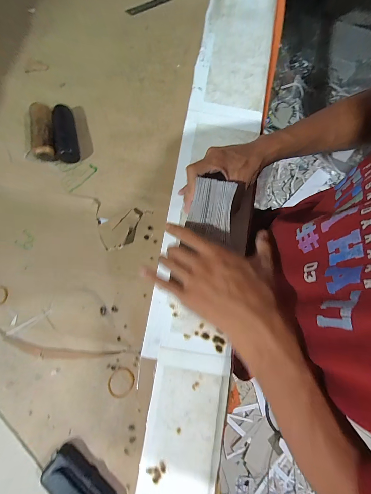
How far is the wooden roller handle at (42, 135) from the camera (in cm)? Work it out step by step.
Endpoints: (38, 102), (43, 160)
Real size ≈ 10.4 cm
Apparent size = √((43 - 38)² + (160 - 102)²) = 58 px
Focal length ≈ 230 px
Depth = focal length · real size / apparent size = 230 · 10.4 / 58 = 41.2 cm
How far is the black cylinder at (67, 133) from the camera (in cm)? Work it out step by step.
Endpoints: (60, 104), (69, 164)
Real size ≈ 10.9 cm
Apparent size = √((69 - 60)² + (164 - 104)²) = 61 px
Depth = focal length · real size / apparent size = 230 · 10.9 / 61 = 41.1 cm
